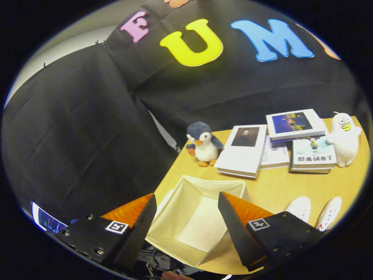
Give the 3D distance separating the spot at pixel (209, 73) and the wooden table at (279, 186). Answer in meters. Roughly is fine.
~0.70 meters
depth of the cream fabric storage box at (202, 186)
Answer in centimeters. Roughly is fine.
Somewhere near 35 centimeters.
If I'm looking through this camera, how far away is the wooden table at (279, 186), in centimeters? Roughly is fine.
Somewhere near 31 centimeters.
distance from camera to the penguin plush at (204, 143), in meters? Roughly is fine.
Roughly 0.53 meters.
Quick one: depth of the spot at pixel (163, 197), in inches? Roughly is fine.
Its depth is about 22 inches.
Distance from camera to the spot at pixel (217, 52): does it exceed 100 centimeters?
No
